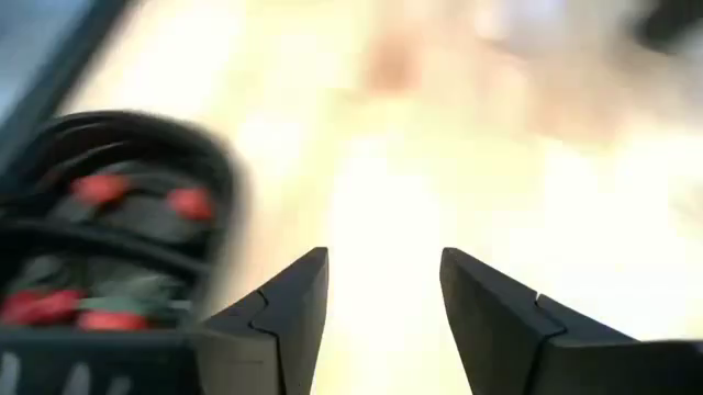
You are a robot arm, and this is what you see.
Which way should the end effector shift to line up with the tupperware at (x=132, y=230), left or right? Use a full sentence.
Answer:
For alignment with the tupperware at (x=132, y=230), the direction of travel is left.
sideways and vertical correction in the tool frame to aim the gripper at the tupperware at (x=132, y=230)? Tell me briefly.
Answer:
Move 16.3 centimeters to the left and 4.7 centimeters down.
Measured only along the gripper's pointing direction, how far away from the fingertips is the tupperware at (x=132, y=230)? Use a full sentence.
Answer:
Moving straight along its axis, the tool tip reaches the level of the tupperware at (x=132, y=230) after 12.3 centimeters.
